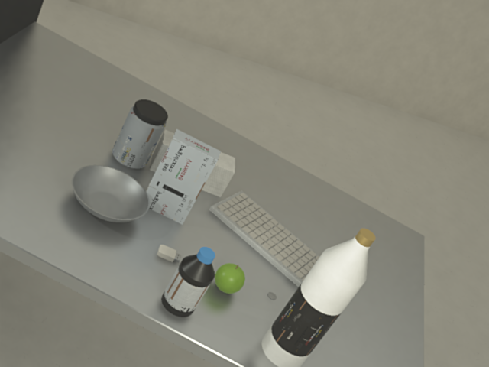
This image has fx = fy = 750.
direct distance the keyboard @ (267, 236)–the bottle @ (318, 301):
0.38 m
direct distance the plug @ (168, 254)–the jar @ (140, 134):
0.29 m
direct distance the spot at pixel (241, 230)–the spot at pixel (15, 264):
0.83 m
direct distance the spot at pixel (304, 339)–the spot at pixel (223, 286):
0.20 m
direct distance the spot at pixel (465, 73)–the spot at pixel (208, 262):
3.45 m
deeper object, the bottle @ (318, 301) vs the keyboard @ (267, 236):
the keyboard
